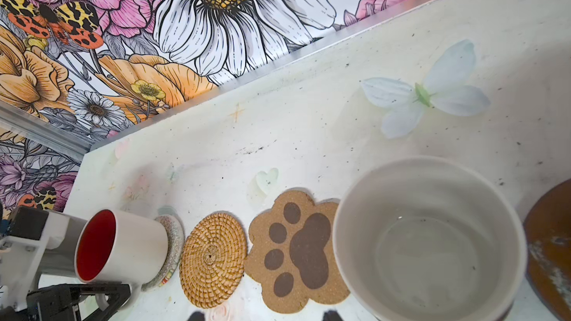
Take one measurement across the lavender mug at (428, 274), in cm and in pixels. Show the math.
Physical span ≈ 8.0 cm
Opposite edges: (376, 317), (511, 206)
Span in pixels = √((511 - 376)² + (317 - 206)²) = 175 px
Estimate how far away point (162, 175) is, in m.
0.46
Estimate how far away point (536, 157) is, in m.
0.20
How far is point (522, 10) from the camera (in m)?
0.24
